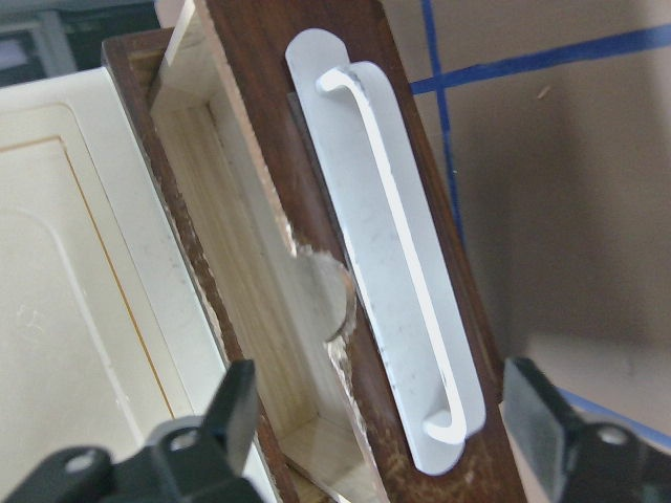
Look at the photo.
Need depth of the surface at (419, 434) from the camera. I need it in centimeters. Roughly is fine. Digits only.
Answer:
21
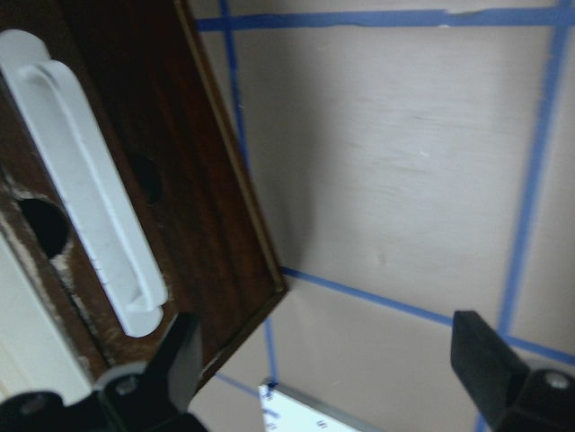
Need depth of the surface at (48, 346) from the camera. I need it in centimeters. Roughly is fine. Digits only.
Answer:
25
